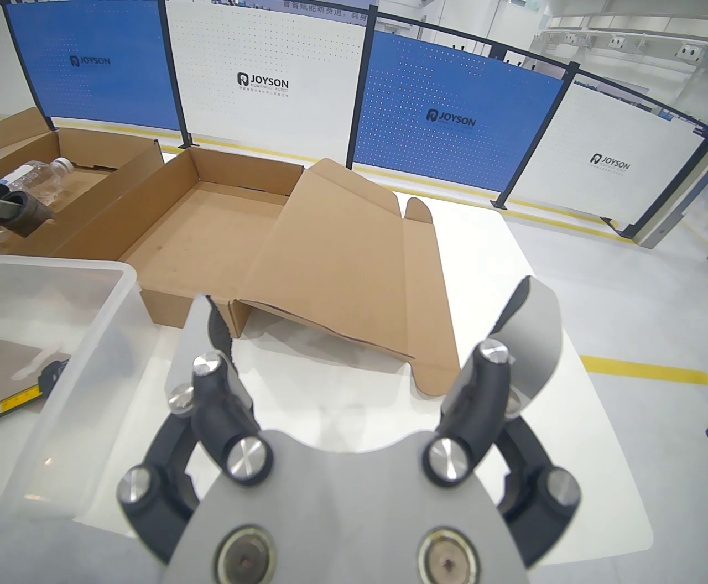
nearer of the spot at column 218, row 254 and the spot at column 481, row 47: the spot at column 218, row 254
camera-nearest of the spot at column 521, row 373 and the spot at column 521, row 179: the spot at column 521, row 373
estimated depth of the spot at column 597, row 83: 176 cm
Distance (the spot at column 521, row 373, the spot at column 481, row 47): 257 cm
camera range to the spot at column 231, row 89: 204 cm
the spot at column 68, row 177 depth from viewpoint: 45 cm
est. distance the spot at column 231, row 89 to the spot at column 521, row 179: 254 cm
